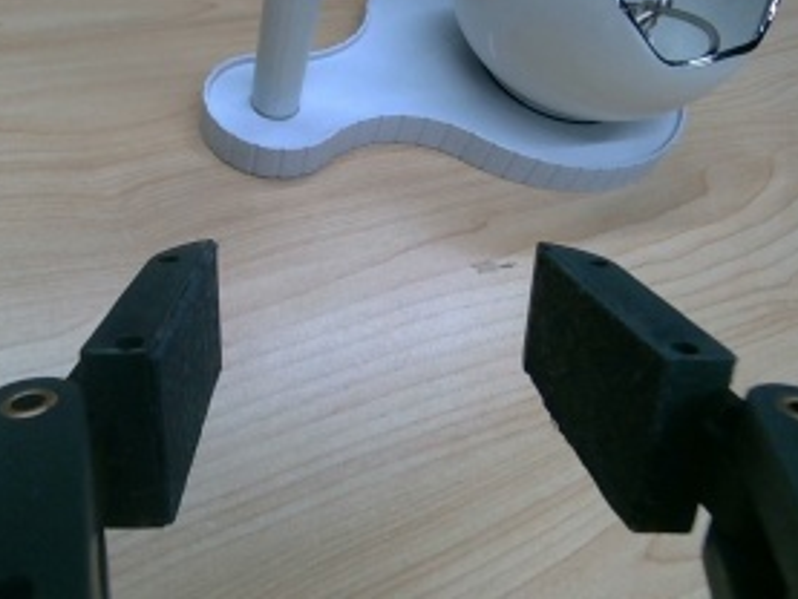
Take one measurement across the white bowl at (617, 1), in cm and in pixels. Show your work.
True size ≈ 12.6 cm
Opposite edges: (456, 14), (773, 14)
Size in the image = 773 - 456 = 317 px
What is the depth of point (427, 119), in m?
0.267
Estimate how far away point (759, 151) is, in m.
0.328
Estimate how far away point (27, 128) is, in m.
0.239
